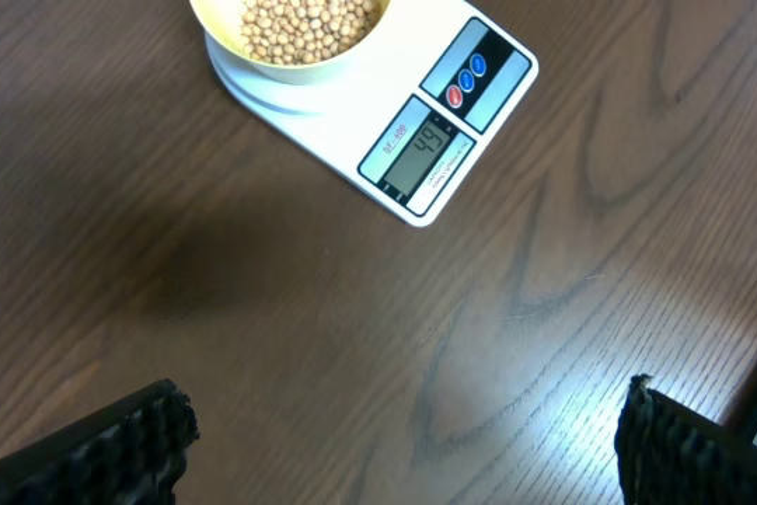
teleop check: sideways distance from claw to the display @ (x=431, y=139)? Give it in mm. Around 15 millimetres to the right.
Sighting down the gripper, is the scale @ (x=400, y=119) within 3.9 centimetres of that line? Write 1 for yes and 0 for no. 1
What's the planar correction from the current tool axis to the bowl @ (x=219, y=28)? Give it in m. It's 0.109 metres to the left and 0.073 metres up.
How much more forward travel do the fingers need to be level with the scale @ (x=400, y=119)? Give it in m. 0.247 metres from the fingertips.
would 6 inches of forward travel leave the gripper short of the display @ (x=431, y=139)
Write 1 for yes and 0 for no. 1
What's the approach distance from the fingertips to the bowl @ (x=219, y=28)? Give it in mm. That'd be 220 millimetres.
